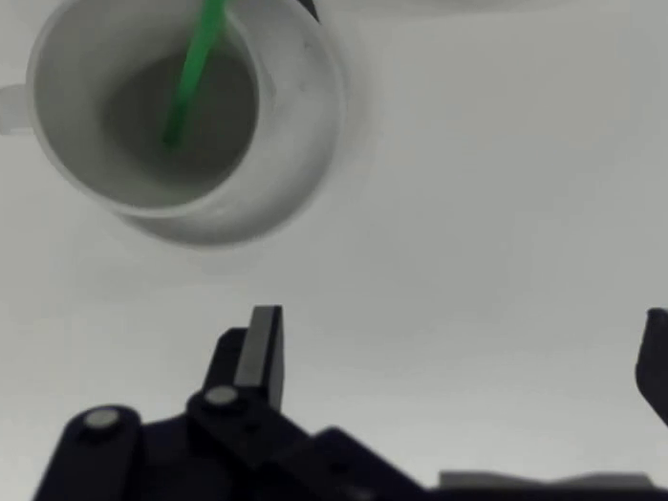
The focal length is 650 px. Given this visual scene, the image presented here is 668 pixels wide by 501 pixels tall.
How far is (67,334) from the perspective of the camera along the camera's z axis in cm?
36.9

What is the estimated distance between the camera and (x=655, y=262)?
35.6 centimetres

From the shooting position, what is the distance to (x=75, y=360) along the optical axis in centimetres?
37.1

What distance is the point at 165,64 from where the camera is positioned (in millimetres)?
319

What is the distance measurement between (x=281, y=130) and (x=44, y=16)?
13.9 centimetres

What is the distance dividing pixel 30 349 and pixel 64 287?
0.138ft

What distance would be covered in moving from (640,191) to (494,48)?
0.359ft

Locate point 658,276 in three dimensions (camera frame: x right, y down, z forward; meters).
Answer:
(0.176, 0.014, 0.356)

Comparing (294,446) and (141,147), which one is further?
(141,147)

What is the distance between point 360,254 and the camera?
1.179ft

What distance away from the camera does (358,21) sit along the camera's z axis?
0.343m

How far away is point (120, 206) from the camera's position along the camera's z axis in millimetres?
241

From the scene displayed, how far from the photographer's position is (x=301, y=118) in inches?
13.52

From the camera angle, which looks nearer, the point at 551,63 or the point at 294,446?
the point at 294,446

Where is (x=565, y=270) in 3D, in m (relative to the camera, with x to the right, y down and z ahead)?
(0.126, 0.011, 0.357)

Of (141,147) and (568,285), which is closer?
(141,147)
